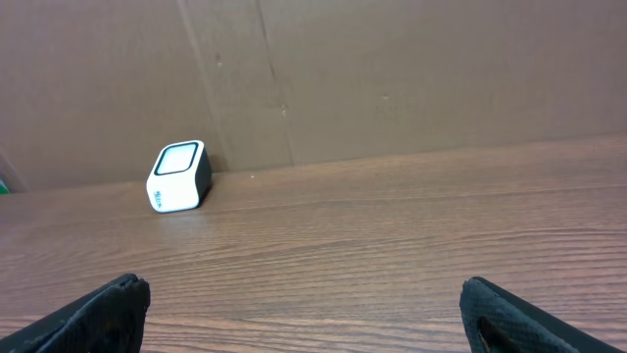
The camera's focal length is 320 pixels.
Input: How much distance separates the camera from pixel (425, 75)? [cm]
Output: About 53.6 centimetres.
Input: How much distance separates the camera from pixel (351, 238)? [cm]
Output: About 40.7 centimetres.
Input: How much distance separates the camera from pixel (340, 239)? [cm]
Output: About 40.8 centimetres.
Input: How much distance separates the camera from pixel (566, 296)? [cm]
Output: About 27.8 centimetres.
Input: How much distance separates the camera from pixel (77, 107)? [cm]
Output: About 69.3 centimetres.
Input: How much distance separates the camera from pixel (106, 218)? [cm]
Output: About 58.7 centimetres.
